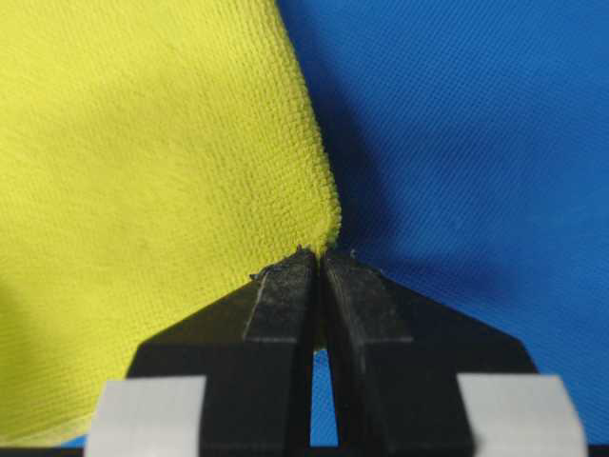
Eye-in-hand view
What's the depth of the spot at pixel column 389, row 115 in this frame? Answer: 0.165 m
